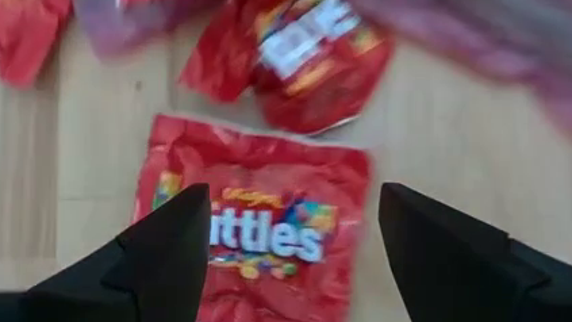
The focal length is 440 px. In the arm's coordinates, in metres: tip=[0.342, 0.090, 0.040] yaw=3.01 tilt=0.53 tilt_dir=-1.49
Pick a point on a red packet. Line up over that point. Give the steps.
Red packet: pixel (287, 184)
Where the gripper would land: (301, 194)
Error right in the picture: about -0.004 m
Error up in the picture: about 0.003 m
Picture right, in the arm's axes = (cos(yaw), sin(yaw)) = (cos(3.01), sin(3.01)) = (-0.991, 0.131)
Picture up, in the arm's axes = (-sin(yaw), cos(yaw)) = (-0.131, -0.991)
Move = error right * picture right + error up * picture up = -0.004 * (-0.991, 0.131) + 0.003 * (-0.131, -0.991) = (0.004, -0.003) m
New position = tip + move = (0.342, 0.090) + (0.004, -0.003) = (0.346, 0.087) m
Length of the move = sqrt(0.004^2 + (-0.003)^2) = 0.005 m
Lined up before moving (within 0.02 m)? 0.005 < 0.02, so yes
